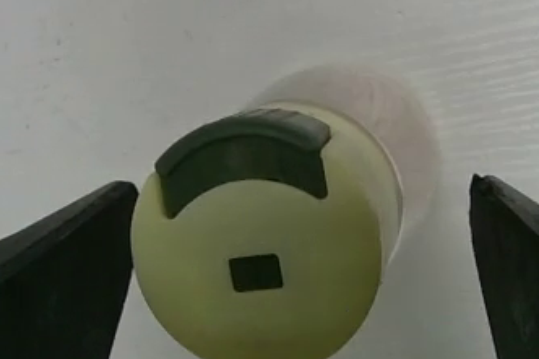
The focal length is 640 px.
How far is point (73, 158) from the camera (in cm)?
23.6
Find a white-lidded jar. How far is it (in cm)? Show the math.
Position in the image: (275, 213)
Opposite edges: (172, 145), (384, 268)
Size in the image = sqrt((384 - 172)**2 + (268 - 145)**2) = 245 px
True size ~ 3.9 cm
Depth = focal length * true size / size in the image = 640 * 3.9 / 245 = 10.2 cm
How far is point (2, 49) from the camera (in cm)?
23.7
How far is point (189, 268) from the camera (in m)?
0.105
